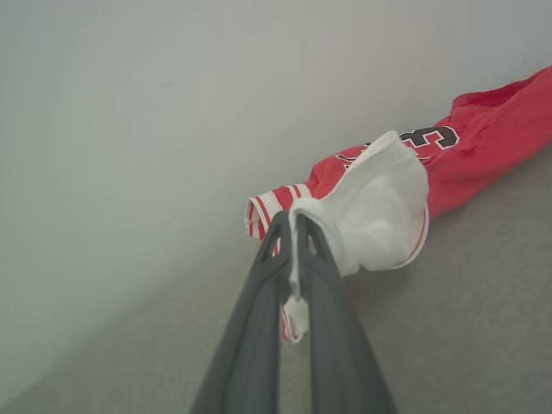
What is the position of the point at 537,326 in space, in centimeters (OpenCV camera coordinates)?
(15.5, 7.2, 14.8)

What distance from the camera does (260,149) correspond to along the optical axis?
0.420m

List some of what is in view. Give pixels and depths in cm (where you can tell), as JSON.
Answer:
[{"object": "white sleeve", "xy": [383, 207]}, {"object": "pale wall", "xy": [113, 115], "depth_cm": 35.0}]

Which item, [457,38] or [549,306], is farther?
[457,38]

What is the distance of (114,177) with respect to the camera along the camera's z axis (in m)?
0.389

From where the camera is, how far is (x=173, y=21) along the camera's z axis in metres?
0.315

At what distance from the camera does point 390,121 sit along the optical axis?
452 mm

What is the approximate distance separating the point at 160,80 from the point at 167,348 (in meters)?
0.290

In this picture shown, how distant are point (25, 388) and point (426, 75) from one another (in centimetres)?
65.0

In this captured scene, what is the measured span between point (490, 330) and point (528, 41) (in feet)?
1.918

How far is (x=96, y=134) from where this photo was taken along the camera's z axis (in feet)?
1.168

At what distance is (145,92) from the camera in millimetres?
346

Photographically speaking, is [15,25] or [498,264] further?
[15,25]

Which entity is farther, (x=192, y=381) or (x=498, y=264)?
(x=192, y=381)

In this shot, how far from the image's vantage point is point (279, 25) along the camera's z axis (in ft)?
1.118

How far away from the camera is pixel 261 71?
0.364 m

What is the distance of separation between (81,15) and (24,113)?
125 millimetres

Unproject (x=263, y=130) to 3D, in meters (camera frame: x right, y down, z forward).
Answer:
(-0.017, -0.110, 0.406)
